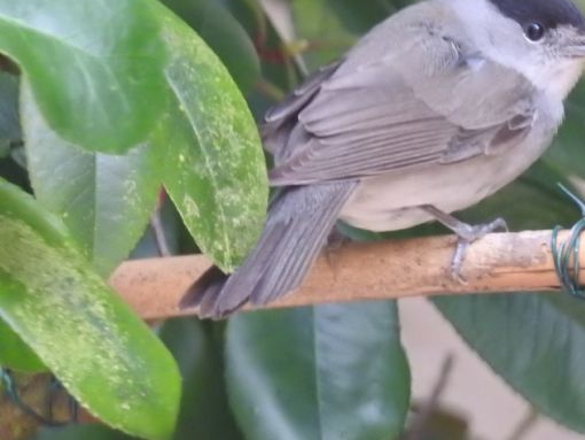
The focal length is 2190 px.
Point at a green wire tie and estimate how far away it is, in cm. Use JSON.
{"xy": [572, 249], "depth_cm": 48.6}
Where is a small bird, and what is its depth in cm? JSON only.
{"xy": [412, 130], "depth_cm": 58.4}
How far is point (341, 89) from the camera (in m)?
0.580
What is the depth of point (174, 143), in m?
0.456
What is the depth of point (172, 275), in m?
0.522
